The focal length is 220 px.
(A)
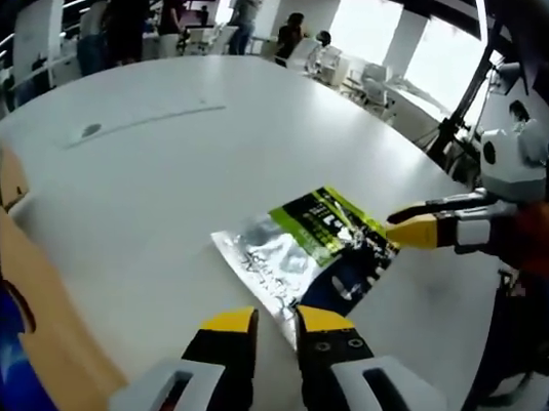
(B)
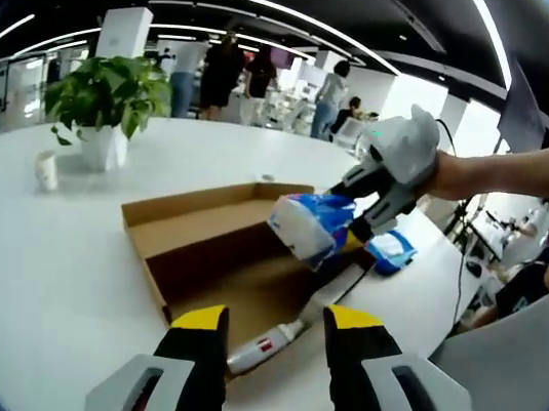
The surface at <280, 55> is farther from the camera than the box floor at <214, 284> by 2.546 m.
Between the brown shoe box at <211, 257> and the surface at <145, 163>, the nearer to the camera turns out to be the brown shoe box at <211, 257>.
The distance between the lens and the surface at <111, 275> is 0.242 m.
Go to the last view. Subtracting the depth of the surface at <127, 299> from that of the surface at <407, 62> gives 3.406 m.
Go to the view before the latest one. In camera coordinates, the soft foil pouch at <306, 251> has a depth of 0.187 m.
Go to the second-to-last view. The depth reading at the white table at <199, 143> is 0.269 m.
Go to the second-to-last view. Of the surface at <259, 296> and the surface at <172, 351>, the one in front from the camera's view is the surface at <172, 351>.
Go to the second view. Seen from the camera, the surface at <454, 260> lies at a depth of 0.554 m.
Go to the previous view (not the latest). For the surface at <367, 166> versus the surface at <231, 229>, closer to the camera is the surface at <231, 229>.
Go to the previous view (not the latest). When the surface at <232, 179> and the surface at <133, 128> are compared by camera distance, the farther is the surface at <133, 128>.
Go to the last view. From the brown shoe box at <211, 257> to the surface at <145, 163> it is 0.418 m.
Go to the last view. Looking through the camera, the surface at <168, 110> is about 0.512 m away.
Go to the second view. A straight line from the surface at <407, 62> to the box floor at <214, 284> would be 5.900 m long.
